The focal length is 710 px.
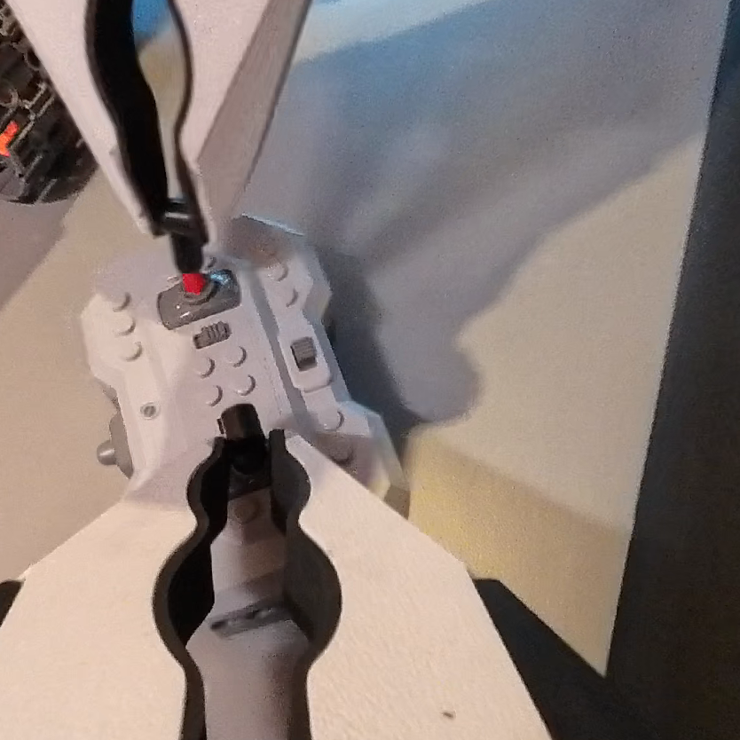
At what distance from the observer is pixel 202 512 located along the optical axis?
106mm

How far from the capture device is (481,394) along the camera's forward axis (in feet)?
0.668

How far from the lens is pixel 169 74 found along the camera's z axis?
10.64 inches

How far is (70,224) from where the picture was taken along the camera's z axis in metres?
0.245

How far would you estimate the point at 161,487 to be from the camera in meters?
0.109

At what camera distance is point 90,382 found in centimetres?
21.1

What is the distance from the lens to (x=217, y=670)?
164mm

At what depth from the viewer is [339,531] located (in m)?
0.102
